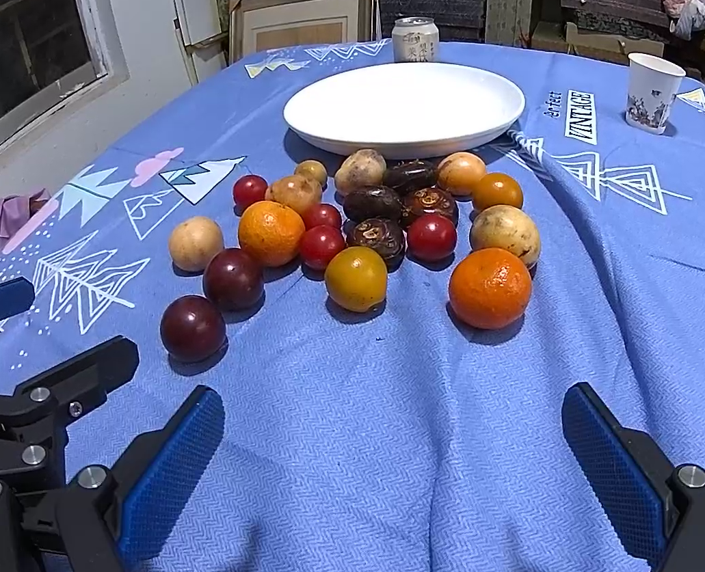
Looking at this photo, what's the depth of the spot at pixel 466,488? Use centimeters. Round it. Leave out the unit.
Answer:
16
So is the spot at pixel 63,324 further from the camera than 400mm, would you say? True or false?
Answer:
false
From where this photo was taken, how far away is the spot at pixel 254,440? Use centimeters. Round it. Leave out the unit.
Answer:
20
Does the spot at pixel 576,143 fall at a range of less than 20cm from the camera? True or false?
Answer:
false
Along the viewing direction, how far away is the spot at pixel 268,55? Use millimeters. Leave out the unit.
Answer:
735
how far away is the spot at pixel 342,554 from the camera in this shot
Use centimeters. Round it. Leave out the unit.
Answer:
16
